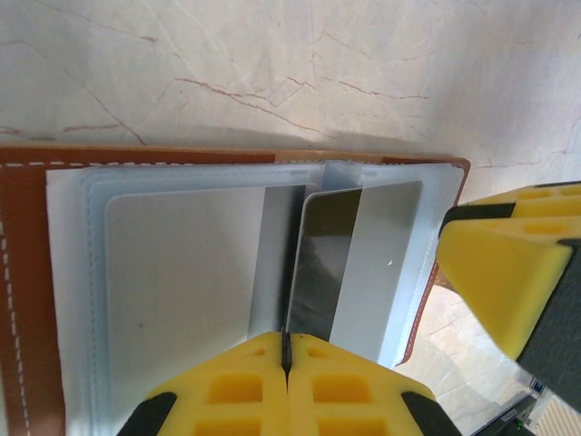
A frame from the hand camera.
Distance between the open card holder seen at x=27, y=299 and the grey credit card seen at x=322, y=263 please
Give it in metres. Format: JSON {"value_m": 0.076}
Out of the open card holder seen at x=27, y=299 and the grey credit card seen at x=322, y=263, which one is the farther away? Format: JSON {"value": "grey credit card"}
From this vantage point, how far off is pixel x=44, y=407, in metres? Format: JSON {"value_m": 0.080}
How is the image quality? The image is a little soft and grainy, but the main objects are clear.
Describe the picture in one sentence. Yellow gripper fingers reach over an open brown holder with clear plastic sleeves and a dark grey card, lying on a pale surface with reddish veins.
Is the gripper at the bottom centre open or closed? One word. Closed
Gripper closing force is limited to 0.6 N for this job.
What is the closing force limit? 0.6 N
